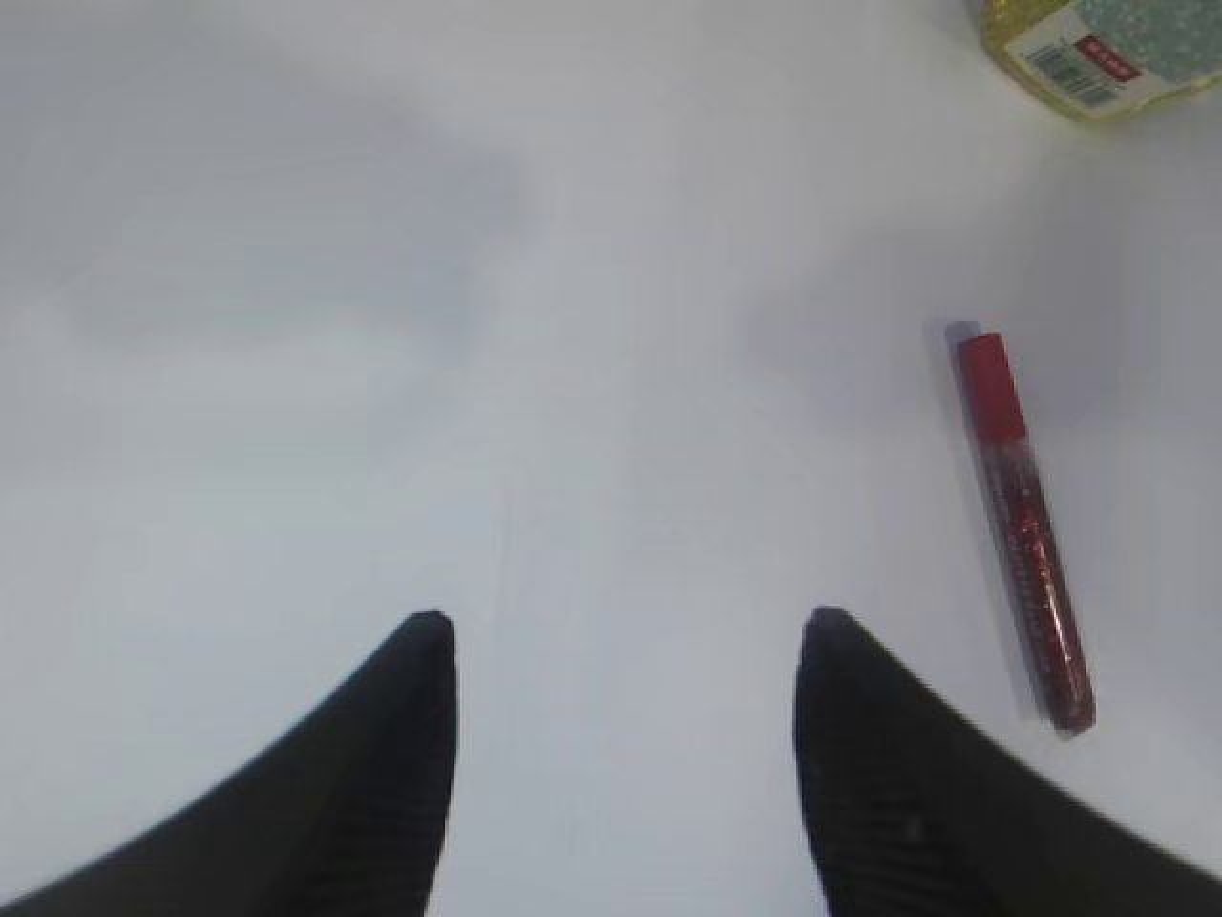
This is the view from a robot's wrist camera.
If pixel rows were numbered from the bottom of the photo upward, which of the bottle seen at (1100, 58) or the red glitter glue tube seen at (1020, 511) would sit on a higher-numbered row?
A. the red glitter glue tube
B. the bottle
B. the bottle
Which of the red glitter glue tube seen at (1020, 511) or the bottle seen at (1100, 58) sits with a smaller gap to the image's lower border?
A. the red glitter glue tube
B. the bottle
A. the red glitter glue tube
